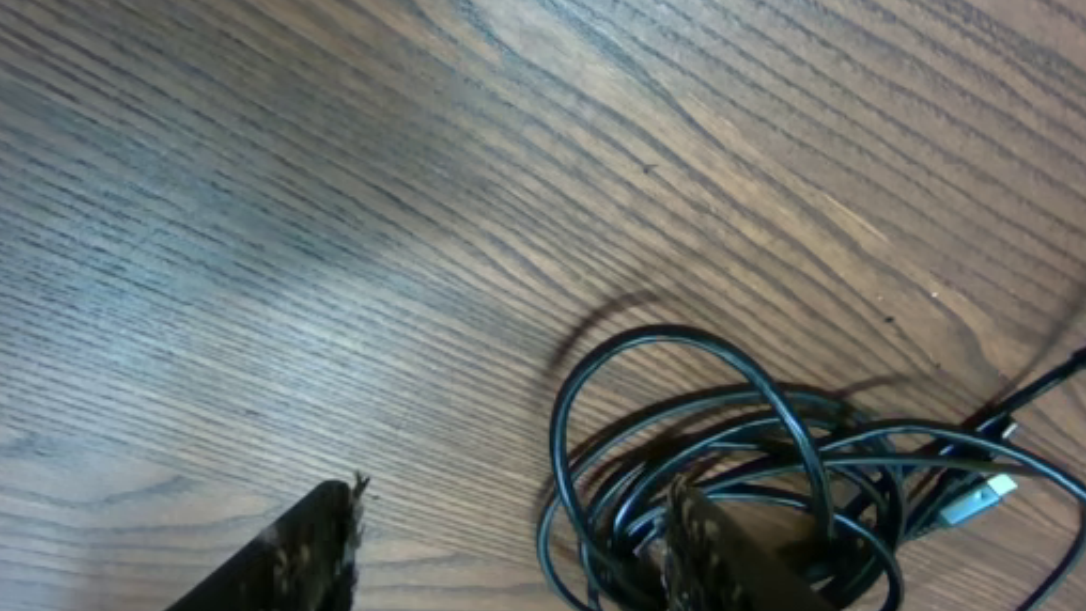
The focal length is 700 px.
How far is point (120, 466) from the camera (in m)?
0.19
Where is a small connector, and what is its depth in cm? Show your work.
Position in the image: (982, 498)
Edges: (944, 522), (1012, 478)
Apparent span = sqrt((1012 - 944)^2 + (522 - 478)^2) = 81 px
Real span ≈ 3.0 cm
Distance = focal length * real span / apparent span = 700 * 3.0 / 81 = 25.9 cm
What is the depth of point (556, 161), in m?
0.17
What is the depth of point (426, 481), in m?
0.22
